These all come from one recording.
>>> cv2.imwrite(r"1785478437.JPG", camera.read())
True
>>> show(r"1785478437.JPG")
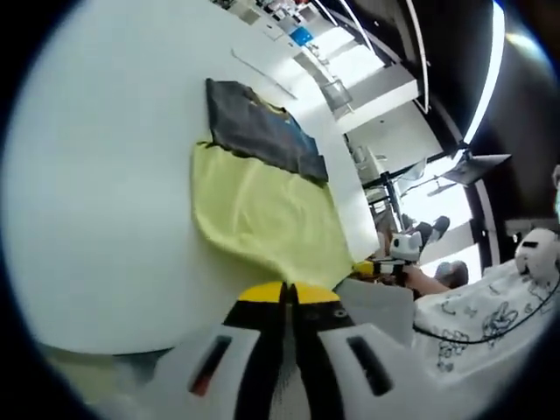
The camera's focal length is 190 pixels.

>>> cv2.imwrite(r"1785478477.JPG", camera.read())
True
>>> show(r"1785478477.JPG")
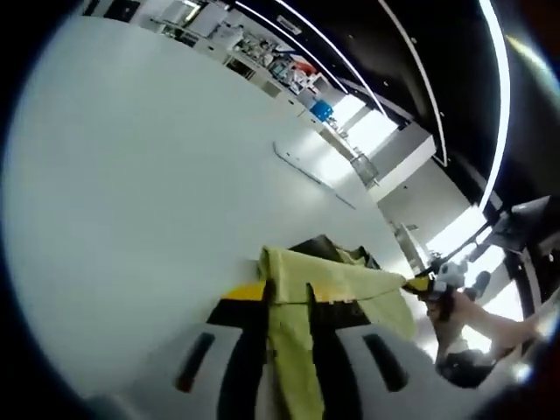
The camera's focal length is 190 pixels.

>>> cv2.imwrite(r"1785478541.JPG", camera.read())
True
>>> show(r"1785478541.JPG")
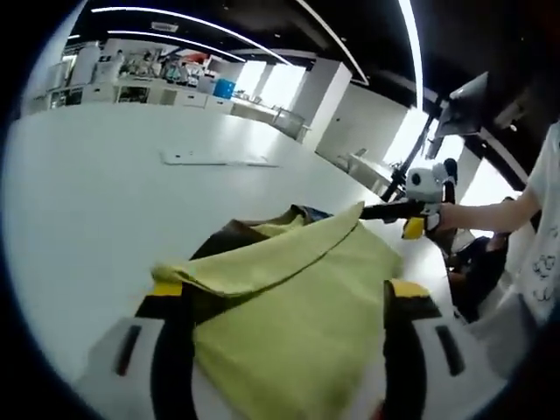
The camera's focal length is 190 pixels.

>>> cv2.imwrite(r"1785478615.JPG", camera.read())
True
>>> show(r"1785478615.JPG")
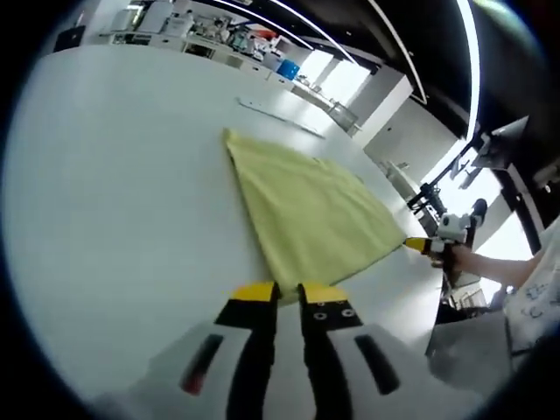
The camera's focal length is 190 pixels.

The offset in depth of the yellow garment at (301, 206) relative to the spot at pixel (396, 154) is -409.8 cm.
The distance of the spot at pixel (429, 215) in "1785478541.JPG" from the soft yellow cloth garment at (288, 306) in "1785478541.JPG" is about 26.1 cm.
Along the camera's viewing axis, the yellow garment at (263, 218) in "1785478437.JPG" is 25.3 cm out.
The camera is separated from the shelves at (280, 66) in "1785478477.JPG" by 453.9 cm.
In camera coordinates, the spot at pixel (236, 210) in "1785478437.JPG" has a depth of 21.7 cm.
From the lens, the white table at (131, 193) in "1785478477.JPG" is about 9.6 cm away.
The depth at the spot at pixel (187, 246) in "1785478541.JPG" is 15.8 cm.
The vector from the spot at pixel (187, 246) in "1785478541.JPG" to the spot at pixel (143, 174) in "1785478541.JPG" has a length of 15.0 cm.
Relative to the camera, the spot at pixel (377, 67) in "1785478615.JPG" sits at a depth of 381.9 cm.
